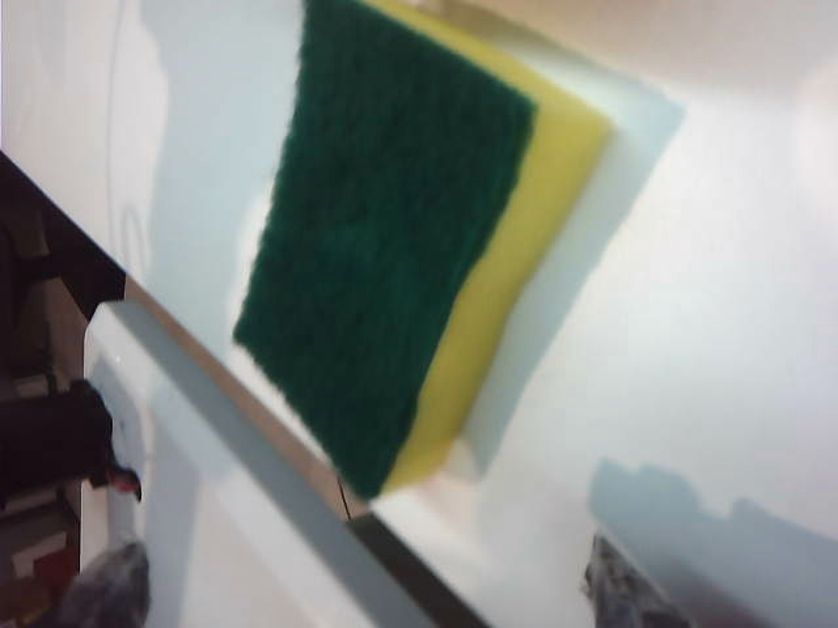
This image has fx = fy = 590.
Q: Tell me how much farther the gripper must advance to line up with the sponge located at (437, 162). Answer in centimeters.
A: 5.4
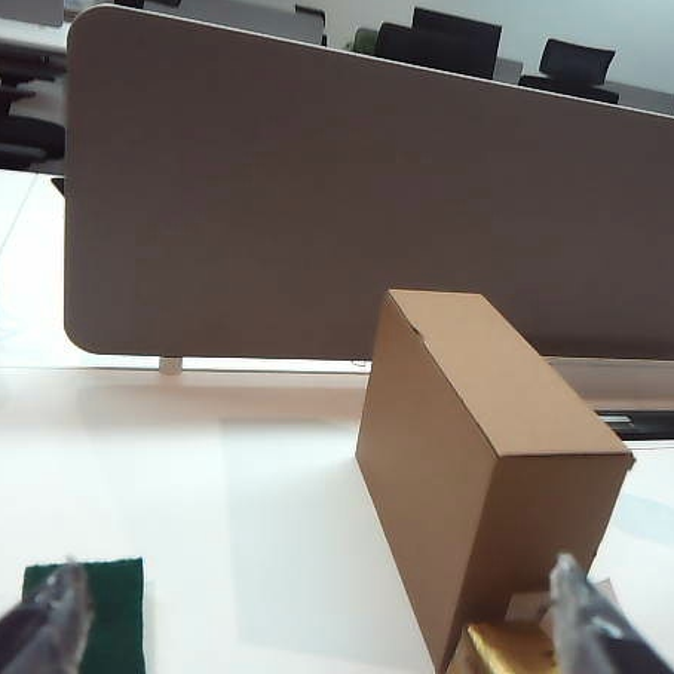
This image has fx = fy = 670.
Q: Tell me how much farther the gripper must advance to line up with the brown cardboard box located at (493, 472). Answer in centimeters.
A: 22.5
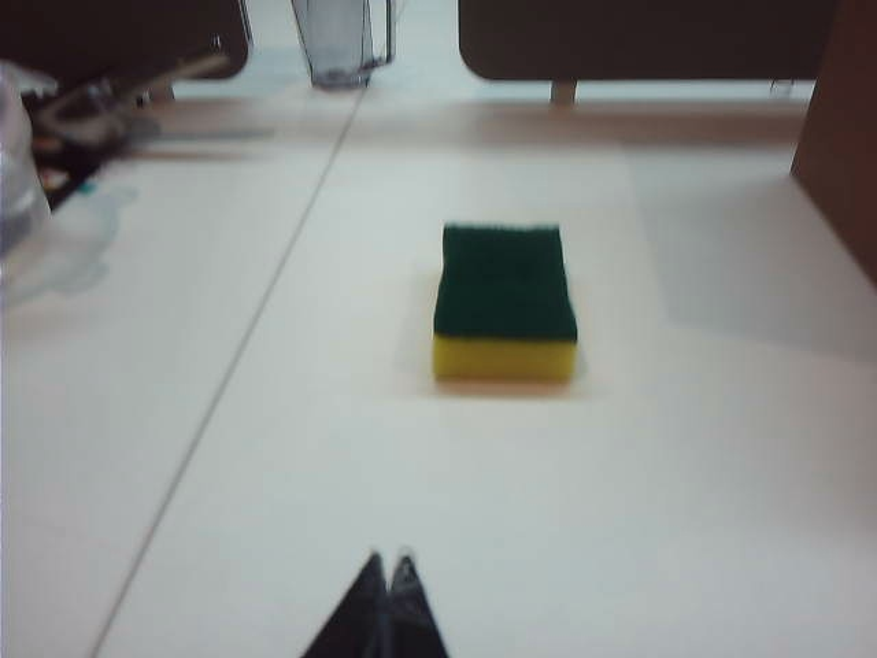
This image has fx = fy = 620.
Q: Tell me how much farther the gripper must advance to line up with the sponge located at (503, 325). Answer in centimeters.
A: 20.1
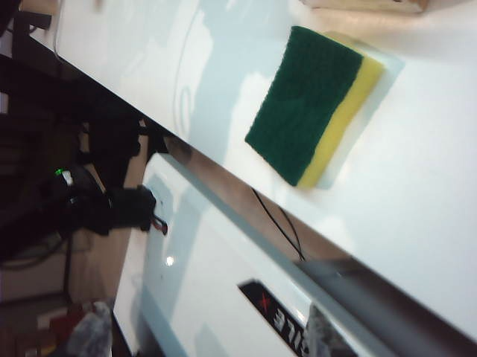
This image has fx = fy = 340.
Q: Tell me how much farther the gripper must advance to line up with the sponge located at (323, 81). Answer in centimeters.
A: 17.4
